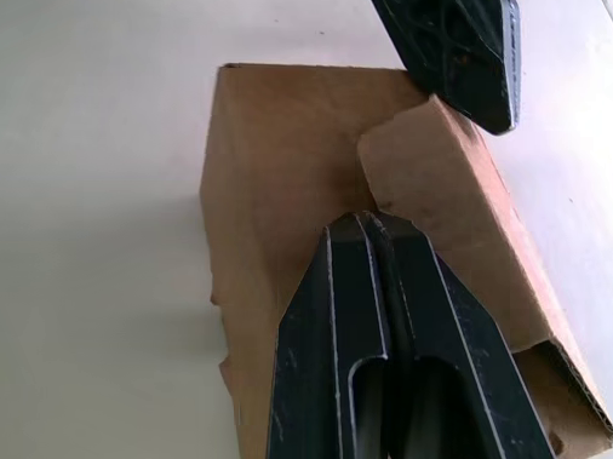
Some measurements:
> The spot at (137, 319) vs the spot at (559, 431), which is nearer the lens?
spot at (559, 431)
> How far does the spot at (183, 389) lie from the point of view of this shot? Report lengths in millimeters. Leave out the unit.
126
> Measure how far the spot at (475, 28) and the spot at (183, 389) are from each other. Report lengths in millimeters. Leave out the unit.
112
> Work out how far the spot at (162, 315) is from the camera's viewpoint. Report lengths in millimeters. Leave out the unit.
133
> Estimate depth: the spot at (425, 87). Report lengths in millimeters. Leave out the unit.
116
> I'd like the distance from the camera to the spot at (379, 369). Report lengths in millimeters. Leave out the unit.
61
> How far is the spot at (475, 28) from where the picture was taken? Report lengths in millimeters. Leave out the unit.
99
